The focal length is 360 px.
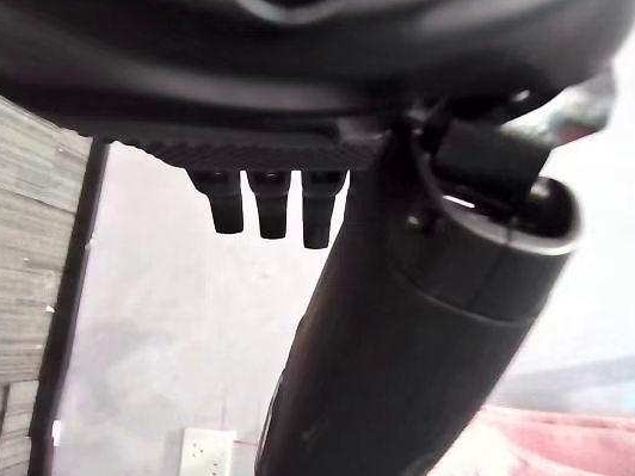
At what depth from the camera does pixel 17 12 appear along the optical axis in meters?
0.044

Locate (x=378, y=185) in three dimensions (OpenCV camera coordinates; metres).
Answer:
(0.010, -0.009, 0.060)

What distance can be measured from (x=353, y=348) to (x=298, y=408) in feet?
0.079

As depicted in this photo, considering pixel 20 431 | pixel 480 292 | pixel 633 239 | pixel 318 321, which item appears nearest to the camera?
pixel 480 292

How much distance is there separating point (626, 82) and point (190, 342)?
29.44 inches

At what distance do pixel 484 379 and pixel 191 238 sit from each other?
2.195 feet

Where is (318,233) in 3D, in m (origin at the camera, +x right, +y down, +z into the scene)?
(0.000, -0.002, 0.160)

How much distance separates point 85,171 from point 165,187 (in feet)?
0.803

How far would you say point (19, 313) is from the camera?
2.118ft

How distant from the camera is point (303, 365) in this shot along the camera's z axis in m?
0.075

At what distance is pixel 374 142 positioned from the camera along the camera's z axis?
57 mm

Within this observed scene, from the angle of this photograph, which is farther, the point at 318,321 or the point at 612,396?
the point at 612,396

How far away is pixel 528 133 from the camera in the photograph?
0.164 feet

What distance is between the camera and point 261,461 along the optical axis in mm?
103

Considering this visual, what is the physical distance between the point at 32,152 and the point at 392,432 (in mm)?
885

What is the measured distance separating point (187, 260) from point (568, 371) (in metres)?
0.600

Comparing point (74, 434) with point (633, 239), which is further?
point (74, 434)

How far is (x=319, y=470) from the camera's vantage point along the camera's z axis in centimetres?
8.0

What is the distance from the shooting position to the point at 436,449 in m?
0.067

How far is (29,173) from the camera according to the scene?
2.274ft

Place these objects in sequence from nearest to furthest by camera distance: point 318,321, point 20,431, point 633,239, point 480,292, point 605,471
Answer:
point 480,292 → point 318,321 → point 605,471 → point 633,239 → point 20,431

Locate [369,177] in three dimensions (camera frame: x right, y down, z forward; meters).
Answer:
(0.009, -0.010, 0.062)

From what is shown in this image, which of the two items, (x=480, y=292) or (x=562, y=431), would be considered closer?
(x=480, y=292)
